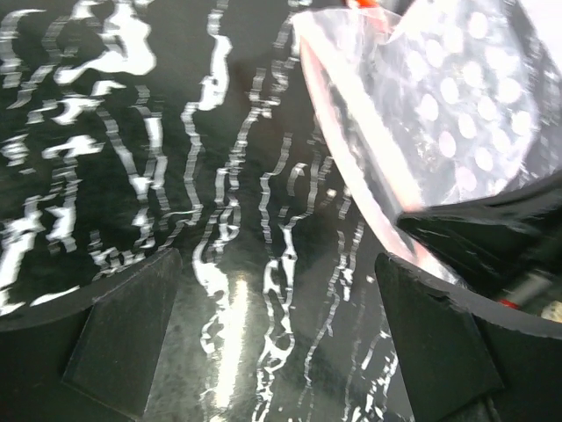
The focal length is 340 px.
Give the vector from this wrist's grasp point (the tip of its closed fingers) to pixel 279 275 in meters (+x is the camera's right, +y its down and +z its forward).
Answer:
(0.000, 0.025, 0.098)

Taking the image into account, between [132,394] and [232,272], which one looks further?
[232,272]

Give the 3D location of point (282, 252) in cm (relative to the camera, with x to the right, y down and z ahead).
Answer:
(0.0, 2.8, 24.9)

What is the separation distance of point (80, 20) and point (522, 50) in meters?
0.67

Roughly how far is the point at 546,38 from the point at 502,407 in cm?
81.6

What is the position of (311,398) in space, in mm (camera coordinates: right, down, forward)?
(23, 143, 264)

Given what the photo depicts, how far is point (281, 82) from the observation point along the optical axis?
251 mm

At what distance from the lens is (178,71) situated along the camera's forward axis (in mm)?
203

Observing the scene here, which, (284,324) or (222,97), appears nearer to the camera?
(222,97)

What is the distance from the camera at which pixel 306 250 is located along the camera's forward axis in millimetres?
263

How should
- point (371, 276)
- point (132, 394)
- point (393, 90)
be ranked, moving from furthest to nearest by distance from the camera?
1. point (393, 90)
2. point (371, 276)
3. point (132, 394)

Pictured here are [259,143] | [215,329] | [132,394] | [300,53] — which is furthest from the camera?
[300,53]

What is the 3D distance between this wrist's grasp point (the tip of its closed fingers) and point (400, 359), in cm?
6.3

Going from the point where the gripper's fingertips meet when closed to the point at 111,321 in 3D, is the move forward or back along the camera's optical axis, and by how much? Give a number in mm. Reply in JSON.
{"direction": "back", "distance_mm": 62}

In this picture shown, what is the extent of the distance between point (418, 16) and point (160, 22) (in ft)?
0.97

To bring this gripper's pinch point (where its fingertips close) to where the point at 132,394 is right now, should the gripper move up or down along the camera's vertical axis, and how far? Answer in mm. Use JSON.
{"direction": "down", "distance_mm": 35}

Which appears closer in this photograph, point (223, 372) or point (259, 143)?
point (223, 372)

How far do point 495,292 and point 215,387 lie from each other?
193mm

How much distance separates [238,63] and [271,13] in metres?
0.05

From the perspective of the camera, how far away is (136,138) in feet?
0.61

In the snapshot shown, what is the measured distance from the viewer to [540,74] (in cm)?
63.0

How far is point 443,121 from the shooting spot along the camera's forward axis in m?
0.39

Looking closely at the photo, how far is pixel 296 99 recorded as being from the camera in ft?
0.85

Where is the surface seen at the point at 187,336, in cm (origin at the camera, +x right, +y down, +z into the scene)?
(-5.7, 7.3, 20.3)

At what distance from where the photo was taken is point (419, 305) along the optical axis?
0.312 feet

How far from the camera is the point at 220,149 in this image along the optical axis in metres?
0.22

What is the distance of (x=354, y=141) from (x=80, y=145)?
18.5 cm
